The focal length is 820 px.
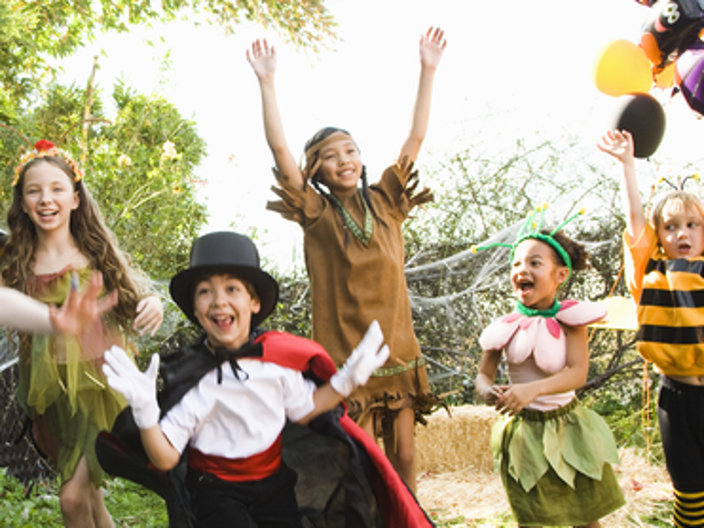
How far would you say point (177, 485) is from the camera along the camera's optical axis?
2303 mm

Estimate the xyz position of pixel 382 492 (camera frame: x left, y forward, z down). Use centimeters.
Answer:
(-9, 249, 69)

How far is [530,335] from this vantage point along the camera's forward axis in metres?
3.05

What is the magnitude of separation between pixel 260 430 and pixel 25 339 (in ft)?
3.26

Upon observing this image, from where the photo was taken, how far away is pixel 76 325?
77.4 inches

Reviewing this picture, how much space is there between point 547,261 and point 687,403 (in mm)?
677

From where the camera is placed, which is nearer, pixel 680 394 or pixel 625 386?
pixel 680 394

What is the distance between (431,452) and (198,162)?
10.8 ft

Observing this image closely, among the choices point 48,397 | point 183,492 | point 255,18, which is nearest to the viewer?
point 183,492

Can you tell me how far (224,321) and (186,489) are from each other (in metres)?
0.51

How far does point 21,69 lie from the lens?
20.3ft

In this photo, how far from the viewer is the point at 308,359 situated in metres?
2.43

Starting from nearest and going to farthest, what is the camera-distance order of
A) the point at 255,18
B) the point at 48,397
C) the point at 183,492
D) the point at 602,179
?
the point at 183,492, the point at 48,397, the point at 255,18, the point at 602,179

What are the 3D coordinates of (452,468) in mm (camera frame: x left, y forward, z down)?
(-703, 6004, 1459)

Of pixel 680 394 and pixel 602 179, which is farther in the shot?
pixel 602 179

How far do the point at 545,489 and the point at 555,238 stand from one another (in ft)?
2.94

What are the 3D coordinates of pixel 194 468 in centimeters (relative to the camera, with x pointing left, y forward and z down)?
(46, 236, 60)

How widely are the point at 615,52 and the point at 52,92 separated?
4429mm

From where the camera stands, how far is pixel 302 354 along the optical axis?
7.99 ft

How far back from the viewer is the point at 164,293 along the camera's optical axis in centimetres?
513

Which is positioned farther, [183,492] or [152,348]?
[152,348]

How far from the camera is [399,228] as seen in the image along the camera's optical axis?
128 inches

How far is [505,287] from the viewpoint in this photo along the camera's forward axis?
250 inches
